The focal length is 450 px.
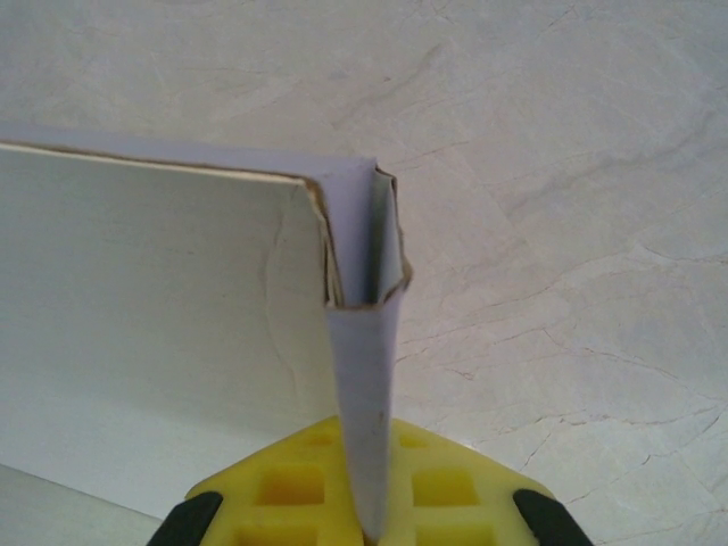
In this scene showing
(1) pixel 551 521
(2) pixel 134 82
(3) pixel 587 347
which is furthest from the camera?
(3) pixel 587 347

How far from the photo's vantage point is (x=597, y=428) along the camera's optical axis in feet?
1.086

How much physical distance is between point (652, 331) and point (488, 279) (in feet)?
0.434

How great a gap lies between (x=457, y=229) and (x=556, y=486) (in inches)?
8.10

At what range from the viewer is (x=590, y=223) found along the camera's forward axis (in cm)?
32.4

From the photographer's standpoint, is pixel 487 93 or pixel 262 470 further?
pixel 487 93

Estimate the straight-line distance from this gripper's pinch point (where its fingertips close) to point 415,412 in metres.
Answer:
0.240

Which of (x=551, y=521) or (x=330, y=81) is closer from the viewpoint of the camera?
(x=551, y=521)

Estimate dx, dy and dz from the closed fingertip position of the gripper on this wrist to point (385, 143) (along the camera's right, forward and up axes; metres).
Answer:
(0.017, 0.220, 0.126)

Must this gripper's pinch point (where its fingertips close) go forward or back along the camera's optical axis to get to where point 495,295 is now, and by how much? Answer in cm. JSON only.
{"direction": "forward", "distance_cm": 22.9}

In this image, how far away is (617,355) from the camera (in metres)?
0.330

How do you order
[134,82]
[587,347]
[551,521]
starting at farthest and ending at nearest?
[587,347] → [134,82] → [551,521]

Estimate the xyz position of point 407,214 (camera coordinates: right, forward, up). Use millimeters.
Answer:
(34, 315, 42)

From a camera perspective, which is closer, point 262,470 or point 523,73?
point 262,470

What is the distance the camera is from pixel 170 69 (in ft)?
0.987

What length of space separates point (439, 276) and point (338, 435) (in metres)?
0.245

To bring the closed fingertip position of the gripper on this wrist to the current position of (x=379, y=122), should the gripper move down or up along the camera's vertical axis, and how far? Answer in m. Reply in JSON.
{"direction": "up", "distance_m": 0.141}

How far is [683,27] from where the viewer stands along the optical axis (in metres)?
0.323

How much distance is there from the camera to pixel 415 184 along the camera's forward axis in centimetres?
31.5

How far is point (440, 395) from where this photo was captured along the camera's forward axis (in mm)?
322

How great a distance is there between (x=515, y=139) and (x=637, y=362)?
18.9cm

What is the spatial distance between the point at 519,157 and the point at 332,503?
30.4cm

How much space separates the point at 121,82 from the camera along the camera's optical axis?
0.299 meters

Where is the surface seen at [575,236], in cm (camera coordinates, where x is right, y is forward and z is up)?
(15.7, 32.4, 2.8)

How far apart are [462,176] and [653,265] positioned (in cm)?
15.9

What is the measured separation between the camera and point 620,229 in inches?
12.84

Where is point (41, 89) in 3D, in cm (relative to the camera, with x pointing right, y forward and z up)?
(-21.2, 29.6, 12.4)
